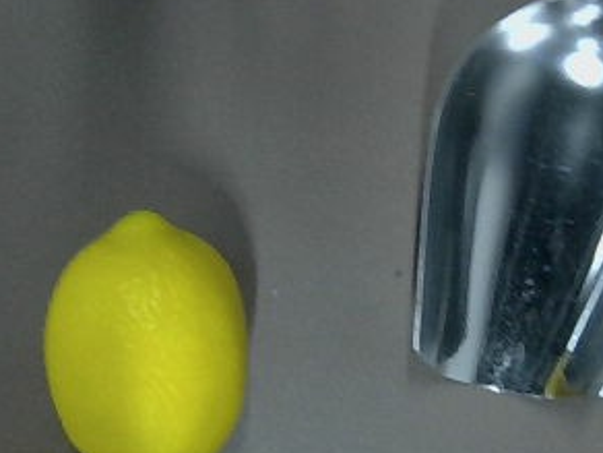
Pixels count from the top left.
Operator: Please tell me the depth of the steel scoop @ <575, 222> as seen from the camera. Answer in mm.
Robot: 319 millimetres.
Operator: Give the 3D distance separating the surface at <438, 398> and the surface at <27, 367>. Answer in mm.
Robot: 151 millimetres.
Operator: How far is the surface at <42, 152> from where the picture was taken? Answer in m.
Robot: 0.347 metres.
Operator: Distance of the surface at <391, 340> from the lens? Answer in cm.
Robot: 35.2 centimetres.
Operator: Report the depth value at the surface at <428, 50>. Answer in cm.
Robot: 34.0 centimetres.
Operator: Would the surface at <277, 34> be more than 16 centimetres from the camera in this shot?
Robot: Yes.
